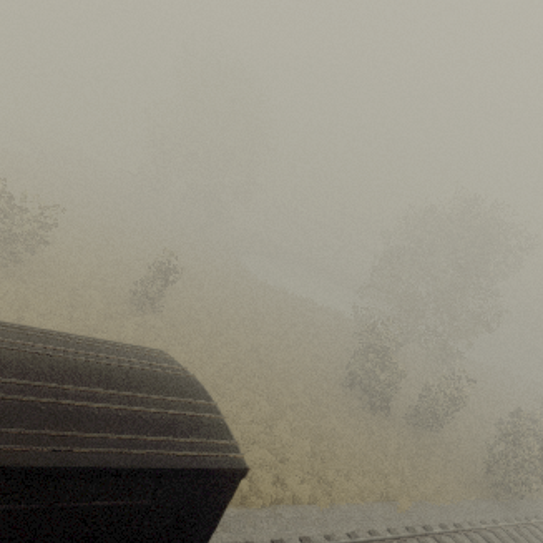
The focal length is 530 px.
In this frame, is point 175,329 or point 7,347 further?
point 175,329

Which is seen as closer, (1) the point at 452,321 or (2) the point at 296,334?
(2) the point at 296,334

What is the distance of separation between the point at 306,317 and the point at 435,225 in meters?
12.6

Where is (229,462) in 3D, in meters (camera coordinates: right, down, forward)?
(-0.59, 2.76, 7.37)

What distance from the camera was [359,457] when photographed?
22.1 metres

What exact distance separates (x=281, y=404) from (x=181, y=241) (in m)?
28.2

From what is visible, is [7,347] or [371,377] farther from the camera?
[371,377]

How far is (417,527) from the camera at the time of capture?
17975 mm

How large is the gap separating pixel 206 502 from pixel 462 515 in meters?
17.4

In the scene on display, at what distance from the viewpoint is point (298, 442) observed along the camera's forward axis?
21.0 metres

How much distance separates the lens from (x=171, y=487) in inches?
271

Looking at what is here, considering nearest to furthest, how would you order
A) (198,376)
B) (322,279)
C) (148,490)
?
(148,490) → (198,376) → (322,279)

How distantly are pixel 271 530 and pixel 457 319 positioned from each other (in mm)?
31381

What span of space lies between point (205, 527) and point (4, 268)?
20.5m

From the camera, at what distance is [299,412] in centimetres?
2388

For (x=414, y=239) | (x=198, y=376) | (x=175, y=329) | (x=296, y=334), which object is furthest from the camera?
(x=414, y=239)
